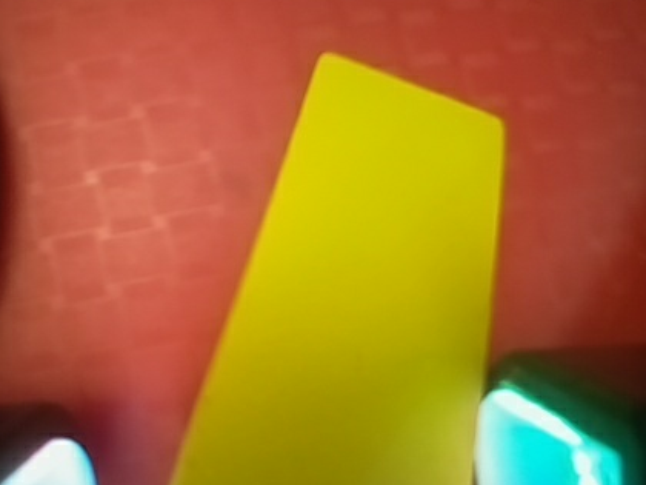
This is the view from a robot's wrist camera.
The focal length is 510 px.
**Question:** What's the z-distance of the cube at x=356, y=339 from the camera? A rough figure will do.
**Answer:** About 65 mm.

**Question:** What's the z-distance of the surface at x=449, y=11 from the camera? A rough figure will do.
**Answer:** About 81 mm.

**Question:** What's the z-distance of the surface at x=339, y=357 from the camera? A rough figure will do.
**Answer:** About 65 mm.

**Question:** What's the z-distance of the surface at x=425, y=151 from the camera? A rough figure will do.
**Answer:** About 77 mm.

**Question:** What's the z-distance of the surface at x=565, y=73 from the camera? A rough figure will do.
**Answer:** About 84 mm.

